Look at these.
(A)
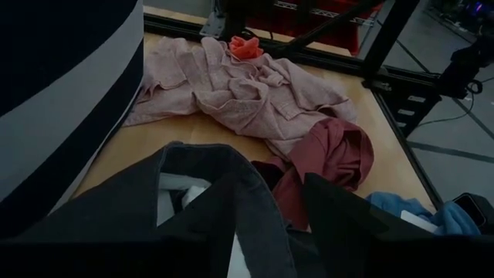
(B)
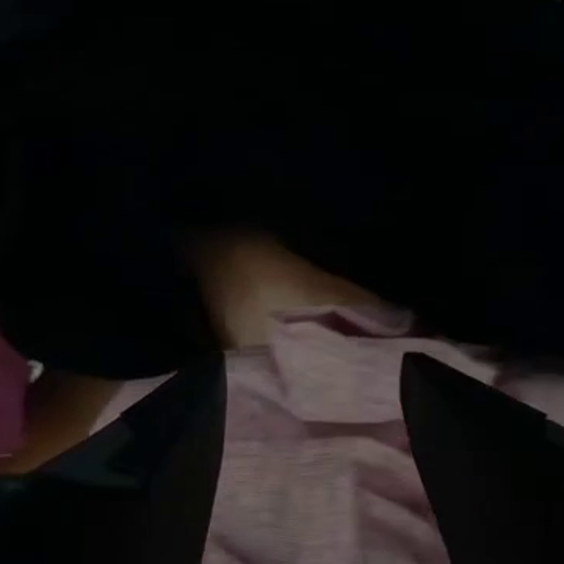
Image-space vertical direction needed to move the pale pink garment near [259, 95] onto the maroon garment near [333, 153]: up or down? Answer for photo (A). down
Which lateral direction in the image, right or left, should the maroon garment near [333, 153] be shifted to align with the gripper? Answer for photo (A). left
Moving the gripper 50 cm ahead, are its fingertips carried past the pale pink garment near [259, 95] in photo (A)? yep
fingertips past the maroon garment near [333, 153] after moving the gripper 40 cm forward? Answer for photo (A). yep
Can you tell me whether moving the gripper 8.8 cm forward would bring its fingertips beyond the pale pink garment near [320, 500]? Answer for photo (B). yep
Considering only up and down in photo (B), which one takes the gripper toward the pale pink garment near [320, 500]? down
